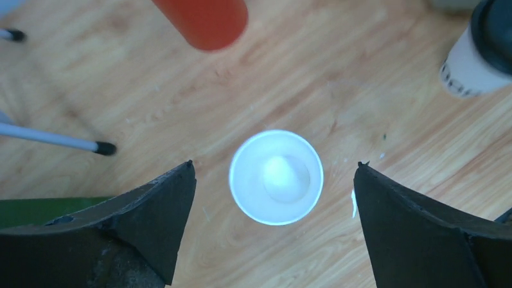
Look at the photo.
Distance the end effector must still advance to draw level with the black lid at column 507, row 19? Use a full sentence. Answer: To be level with the black lid at column 507, row 19, the gripper must still advance 16cm.
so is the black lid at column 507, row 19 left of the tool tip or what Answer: no
